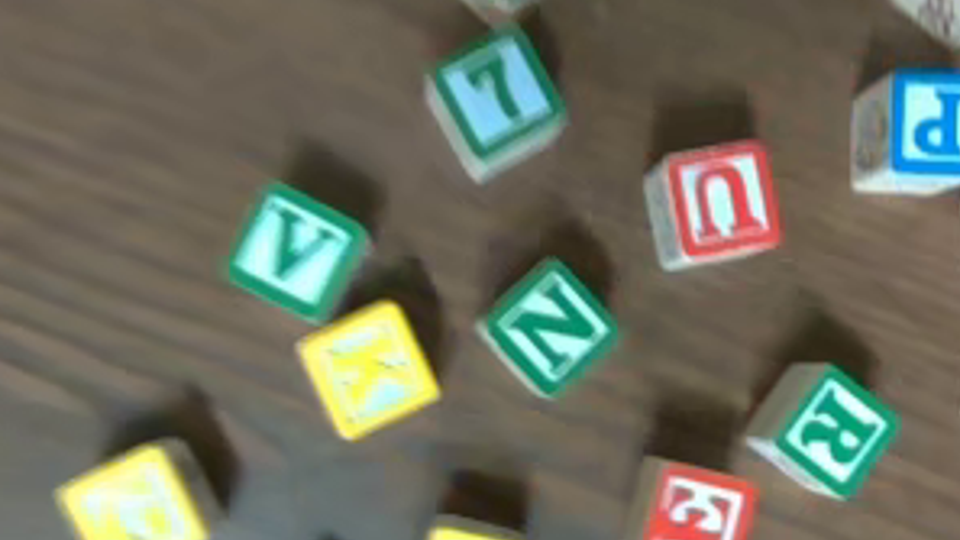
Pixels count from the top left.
After turning this image a quarter turn clockwise, is the red-faced cube seen at <693, 506> below or above the yellow block seen at <363, 360>? Format: JSON
Answer:
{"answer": "below"}
Turning the picture a quarter turn clockwise, is the red-faced cube seen at <693, 506> then below or above the yellow block seen at <363, 360>? Format: JSON
Answer:
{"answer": "below"}
